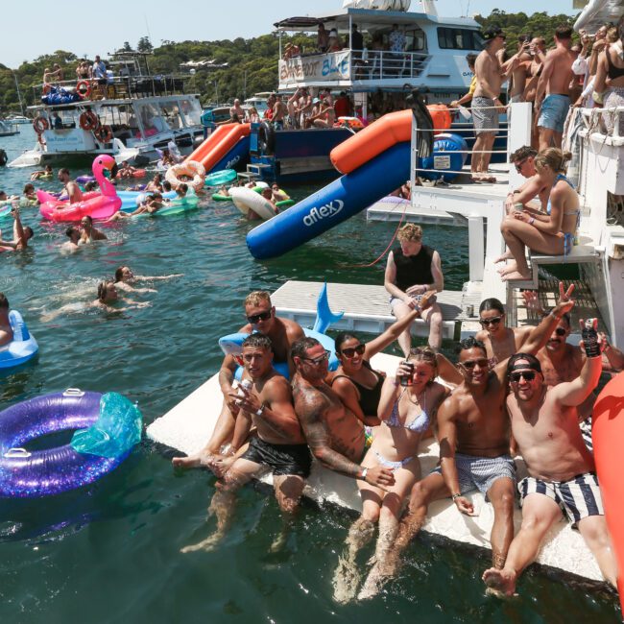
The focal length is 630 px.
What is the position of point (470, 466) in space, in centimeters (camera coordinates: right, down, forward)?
(117, 113, 459)

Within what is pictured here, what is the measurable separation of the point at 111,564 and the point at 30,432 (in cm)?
169

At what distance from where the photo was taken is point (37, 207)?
774 inches

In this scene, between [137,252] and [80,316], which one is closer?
[80,316]

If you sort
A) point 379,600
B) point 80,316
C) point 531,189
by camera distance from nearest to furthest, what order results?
point 379,600, point 531,189, point 80,316

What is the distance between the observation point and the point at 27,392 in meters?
7.34

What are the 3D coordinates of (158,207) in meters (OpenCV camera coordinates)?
(-4.24, -2.88, 17.30)

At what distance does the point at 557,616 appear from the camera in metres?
3.76

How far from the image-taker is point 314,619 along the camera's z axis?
12.8 ft

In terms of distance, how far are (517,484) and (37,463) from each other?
372 cm

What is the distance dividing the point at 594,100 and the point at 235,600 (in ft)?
22.4

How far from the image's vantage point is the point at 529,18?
7731cm

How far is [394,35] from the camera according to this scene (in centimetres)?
2180

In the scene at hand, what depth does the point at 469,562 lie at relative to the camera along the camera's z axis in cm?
418

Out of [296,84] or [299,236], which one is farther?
[296,84]

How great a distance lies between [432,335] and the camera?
7.37m

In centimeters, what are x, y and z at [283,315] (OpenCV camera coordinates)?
(-39, 5, 860)

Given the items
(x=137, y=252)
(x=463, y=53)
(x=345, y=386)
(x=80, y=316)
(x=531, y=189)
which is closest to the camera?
(x=345, y=386)

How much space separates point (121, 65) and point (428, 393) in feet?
102

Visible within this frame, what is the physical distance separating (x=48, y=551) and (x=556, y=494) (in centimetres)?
368

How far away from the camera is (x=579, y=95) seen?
1012 centimetres

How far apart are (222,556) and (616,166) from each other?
5.11 m

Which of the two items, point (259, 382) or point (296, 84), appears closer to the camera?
point (259, 382)
